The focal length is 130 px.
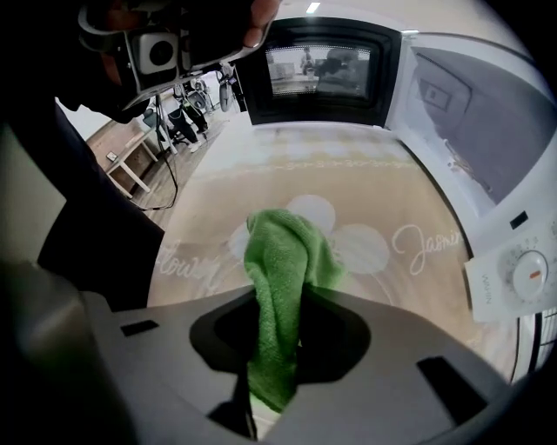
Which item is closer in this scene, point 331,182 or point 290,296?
point 290,296

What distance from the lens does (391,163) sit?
0.19 metres

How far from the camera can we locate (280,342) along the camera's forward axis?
7.6 cm

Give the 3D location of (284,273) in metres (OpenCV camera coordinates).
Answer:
(0.003, 0.039, 0.093)

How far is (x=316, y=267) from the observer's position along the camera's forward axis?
10.4 centimetres

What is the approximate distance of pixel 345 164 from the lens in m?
0.20

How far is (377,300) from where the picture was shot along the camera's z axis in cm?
9.7

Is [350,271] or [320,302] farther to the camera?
[350,271]

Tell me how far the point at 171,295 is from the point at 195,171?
246 millimetres

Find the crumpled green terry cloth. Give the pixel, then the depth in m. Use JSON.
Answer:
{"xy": [283, 256], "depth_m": 0.097}

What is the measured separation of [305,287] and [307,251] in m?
0.03

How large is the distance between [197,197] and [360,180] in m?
0.27

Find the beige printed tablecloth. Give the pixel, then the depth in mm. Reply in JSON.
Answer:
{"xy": [348, 165], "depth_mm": 195}

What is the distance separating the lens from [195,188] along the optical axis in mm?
220

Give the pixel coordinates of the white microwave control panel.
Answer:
(513, 282)

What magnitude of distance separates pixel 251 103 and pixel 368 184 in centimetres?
31.6

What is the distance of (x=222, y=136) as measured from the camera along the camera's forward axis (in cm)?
33.0

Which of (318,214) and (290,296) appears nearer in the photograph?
(290,296)

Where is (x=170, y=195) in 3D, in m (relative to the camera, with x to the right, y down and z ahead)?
(-1.460, -0.344, 1.445)

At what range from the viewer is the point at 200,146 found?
80.75 inches
